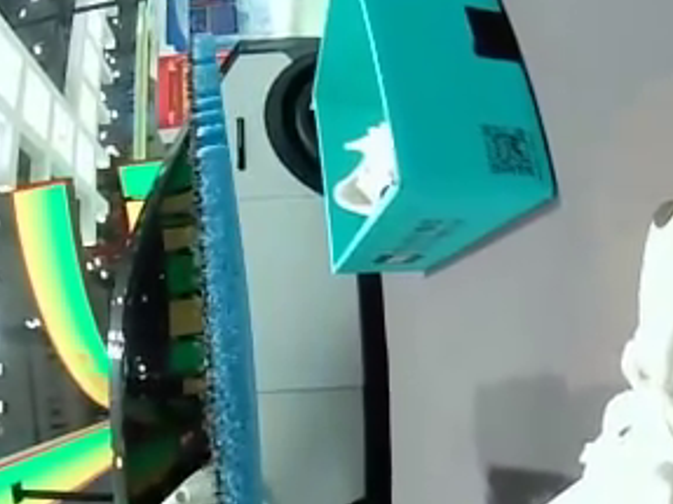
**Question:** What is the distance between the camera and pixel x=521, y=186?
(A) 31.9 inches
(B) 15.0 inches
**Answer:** B

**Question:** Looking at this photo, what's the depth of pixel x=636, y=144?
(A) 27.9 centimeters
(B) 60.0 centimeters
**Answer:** A

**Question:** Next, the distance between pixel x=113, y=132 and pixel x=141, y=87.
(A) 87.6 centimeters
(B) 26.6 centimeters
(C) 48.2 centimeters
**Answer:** A

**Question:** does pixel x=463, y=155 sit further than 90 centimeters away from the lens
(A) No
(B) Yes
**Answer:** A

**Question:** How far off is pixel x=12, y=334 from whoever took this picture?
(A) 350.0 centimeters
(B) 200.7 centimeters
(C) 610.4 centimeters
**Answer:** C

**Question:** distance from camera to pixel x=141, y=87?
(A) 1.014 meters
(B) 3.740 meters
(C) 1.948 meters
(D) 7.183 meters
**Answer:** D

